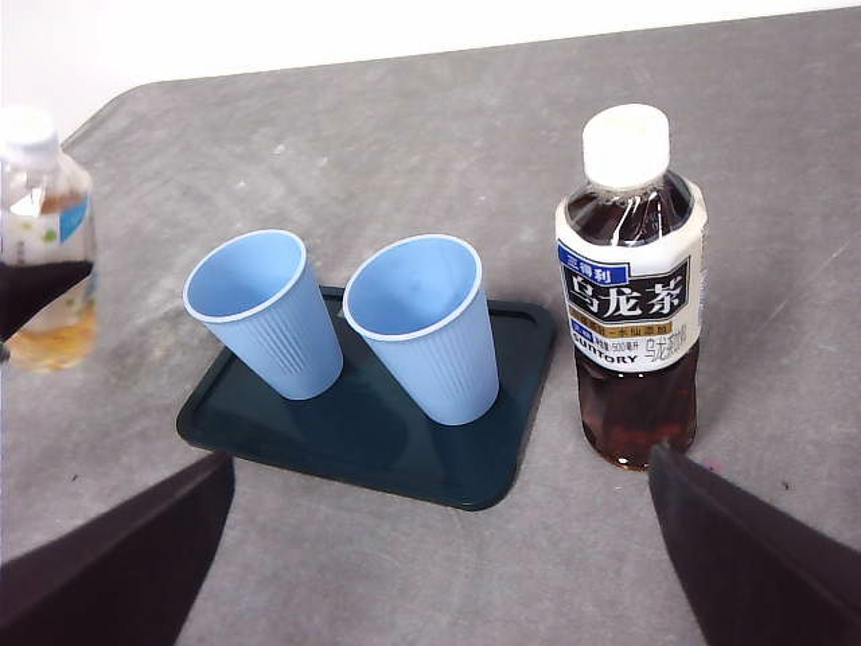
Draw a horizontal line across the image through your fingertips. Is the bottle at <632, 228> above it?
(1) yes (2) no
(1) yes
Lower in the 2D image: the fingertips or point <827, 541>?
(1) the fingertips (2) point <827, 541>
(2) point <827, 541>
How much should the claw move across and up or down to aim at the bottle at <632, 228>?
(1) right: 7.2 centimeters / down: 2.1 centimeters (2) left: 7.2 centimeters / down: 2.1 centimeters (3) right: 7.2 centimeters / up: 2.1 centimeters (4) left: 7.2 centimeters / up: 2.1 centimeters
(3) right: 7.2 centimeters / up: 2.1 centimeters
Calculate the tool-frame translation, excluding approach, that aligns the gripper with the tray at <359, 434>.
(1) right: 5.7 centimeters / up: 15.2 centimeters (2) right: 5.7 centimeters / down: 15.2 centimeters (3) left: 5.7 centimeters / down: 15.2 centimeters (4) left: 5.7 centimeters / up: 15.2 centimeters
(3) left: 5.7 centimeters / down: 15.2 centimeters
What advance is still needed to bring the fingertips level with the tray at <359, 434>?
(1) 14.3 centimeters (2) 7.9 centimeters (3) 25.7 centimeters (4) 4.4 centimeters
(3) 25.7 centimeters
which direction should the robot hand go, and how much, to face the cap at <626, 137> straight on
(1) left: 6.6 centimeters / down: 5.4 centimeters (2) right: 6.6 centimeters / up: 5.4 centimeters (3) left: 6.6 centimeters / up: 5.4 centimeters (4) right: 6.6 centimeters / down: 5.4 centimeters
(2) right: 6.6 centimeters / up: 5.4 centimeters
